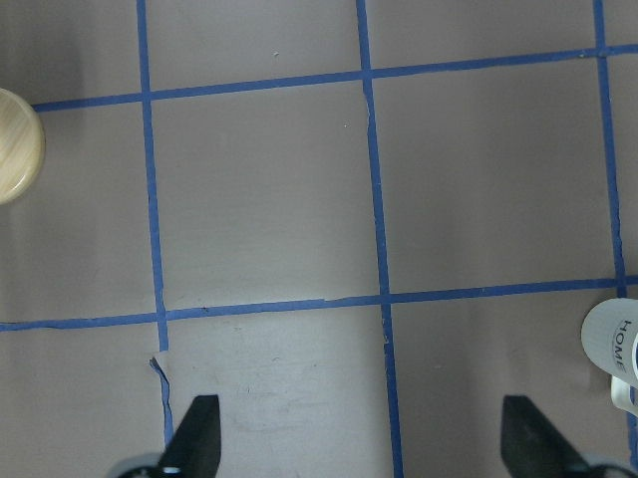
> Estimate, in the real 3D scene, the distance from the surface at (527, 245) to the surface at (61, 168). Tell me briefly.
approx 50 centimetres
> Estimate the distance from the camera to the surface at (498, 159). Tell me briefly.
Roughly 48 centimetres.
> The surface at (61, 168): more than 94 centimetres from the lens or not? Yes or no?
No.
> Give me the range from the camera to the surface at (61, 96). Tell me briefly.
The surface at (61, 96) sits about 50 centimetres away.
> Depth to the surface at (12, 439), please. Tell me briefly.
50 centimetres or so.
> How much distance lies between the surface at (498, 159) and the surface at (61, 96), point to point? Tell me briefly.
~47 centimetres
> depth of the surface at (364, 89)
Tell me briefly.
Around 49 centimetres.
> How far off is the surface at (527, 245) from whoever took this picture? Tell me briefly.
Estimated at 47 centimetres.
